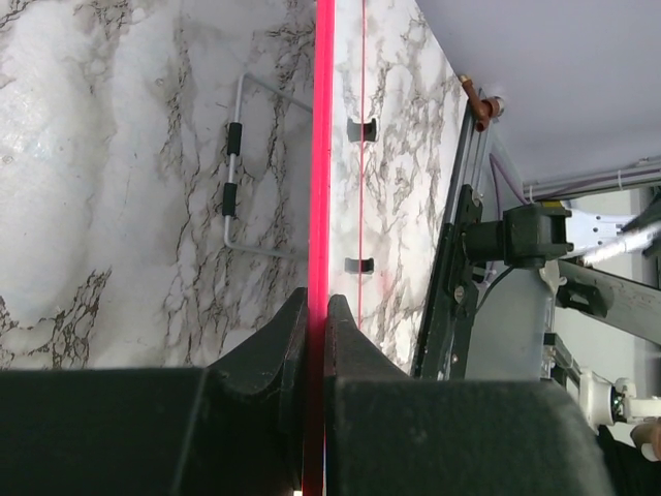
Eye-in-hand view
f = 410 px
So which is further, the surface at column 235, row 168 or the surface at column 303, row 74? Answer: The surface at column 303, row 74.
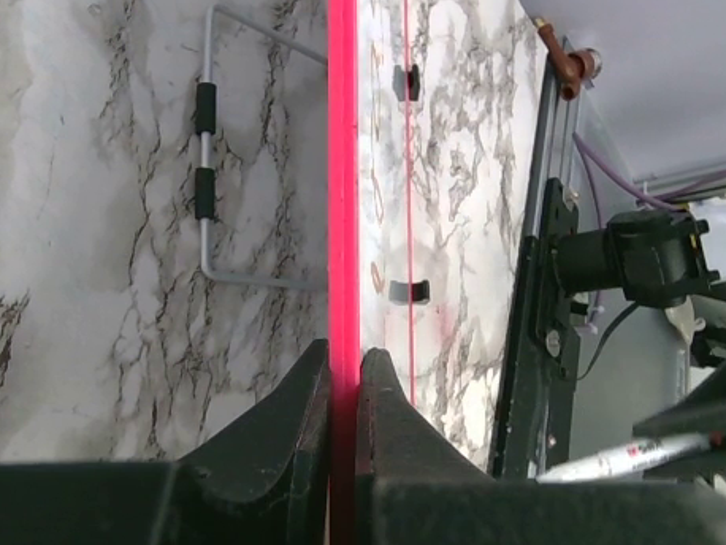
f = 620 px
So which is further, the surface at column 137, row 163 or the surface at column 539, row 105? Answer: The surface at column 539, row 105.
